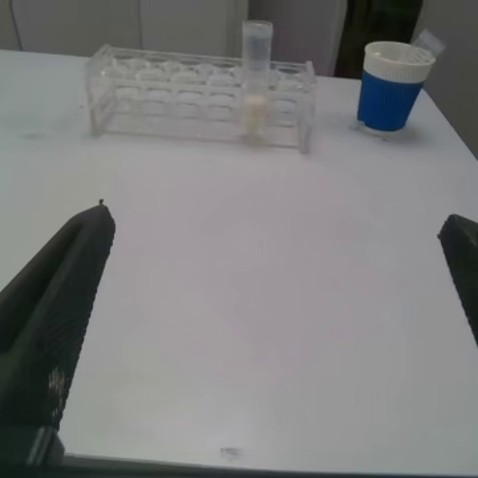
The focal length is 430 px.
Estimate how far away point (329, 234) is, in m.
0.371
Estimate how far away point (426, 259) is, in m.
0.353
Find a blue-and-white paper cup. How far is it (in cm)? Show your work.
Location: (398, 61)
Opposite edges: (390, 130), (401, 43)
Size in pixels = sqrt((401 - 390)^2 + (130 - 43)^2) = 88 px
Physical size ≈ 10.1 cm
Depth = focal length * physical size / size in pixels = 430 * 10.1 / 88 = 49.4 cm
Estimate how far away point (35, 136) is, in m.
0.464
